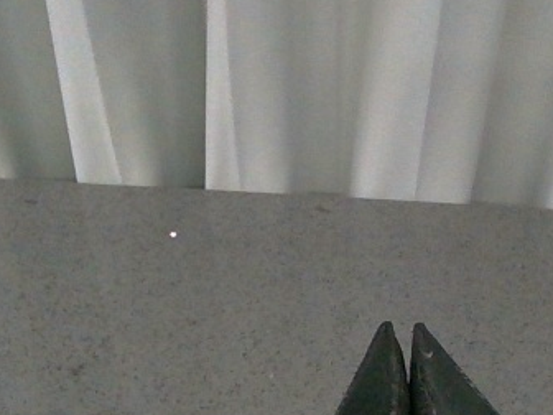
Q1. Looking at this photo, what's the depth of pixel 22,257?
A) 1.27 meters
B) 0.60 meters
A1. B

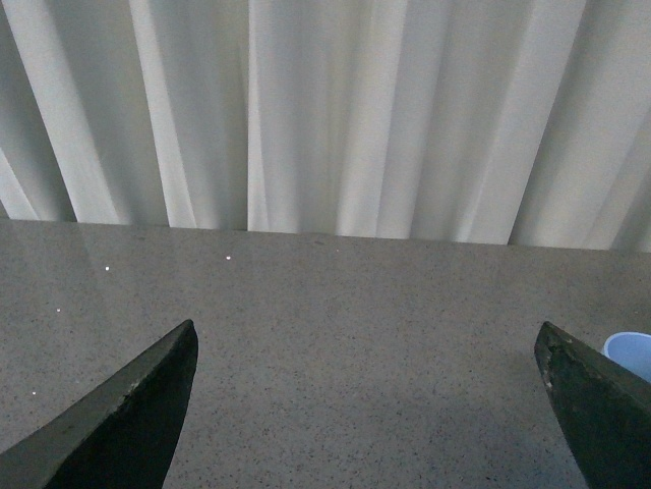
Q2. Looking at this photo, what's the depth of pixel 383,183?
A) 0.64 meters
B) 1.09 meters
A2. A

